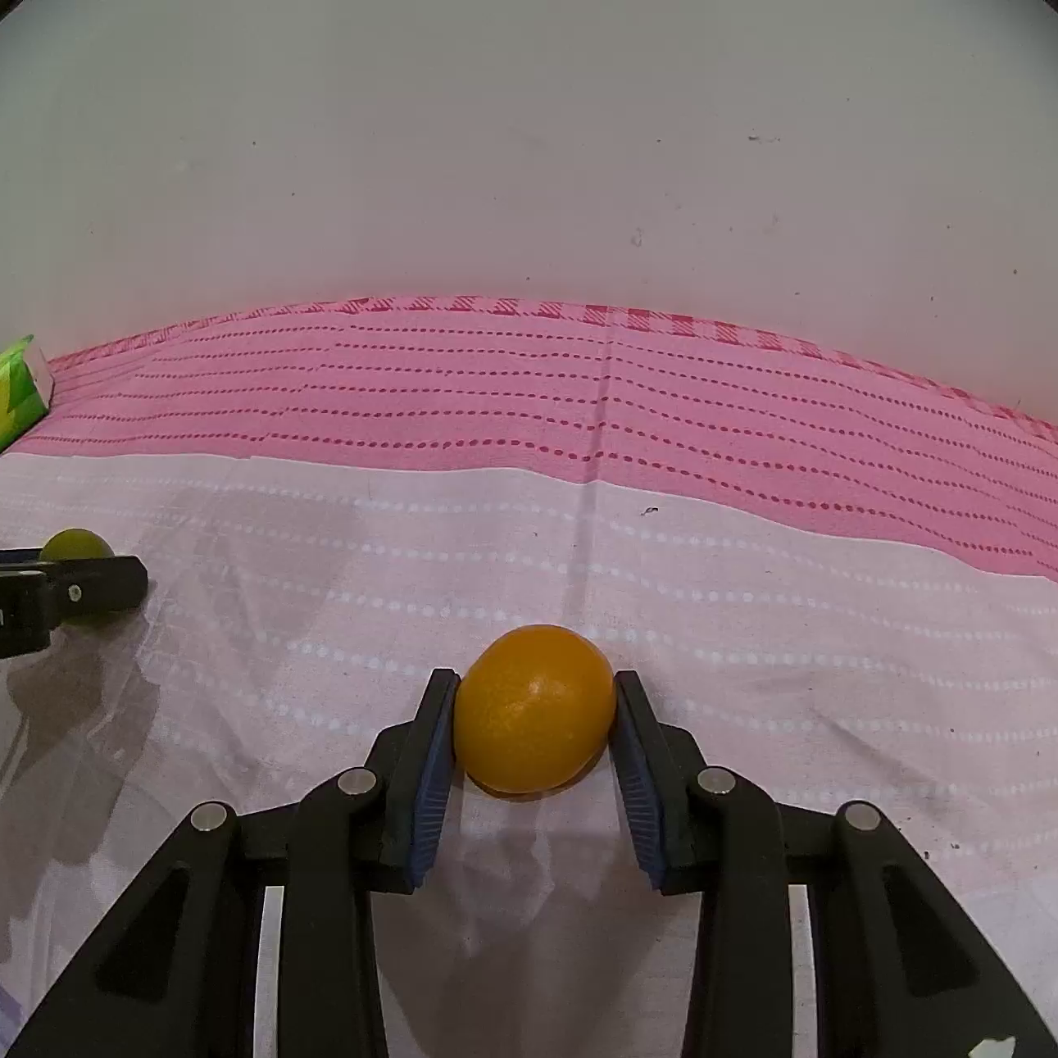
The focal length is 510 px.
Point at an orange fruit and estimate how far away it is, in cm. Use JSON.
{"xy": [536, 701], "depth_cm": 9.8}
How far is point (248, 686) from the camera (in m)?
0.126
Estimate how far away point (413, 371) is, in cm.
22.8
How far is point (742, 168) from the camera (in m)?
0.192
